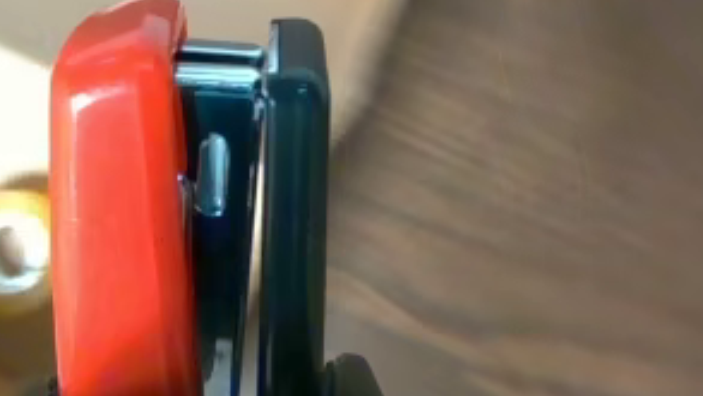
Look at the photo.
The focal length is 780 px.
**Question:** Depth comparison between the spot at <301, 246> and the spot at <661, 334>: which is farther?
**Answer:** the spot at <661, 334>

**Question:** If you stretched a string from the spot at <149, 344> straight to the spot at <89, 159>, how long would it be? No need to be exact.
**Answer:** ~2 cm

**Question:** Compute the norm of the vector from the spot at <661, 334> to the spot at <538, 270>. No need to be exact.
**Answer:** ~5 cm

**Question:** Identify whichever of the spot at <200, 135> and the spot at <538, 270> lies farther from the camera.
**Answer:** the spot at <538, 270>

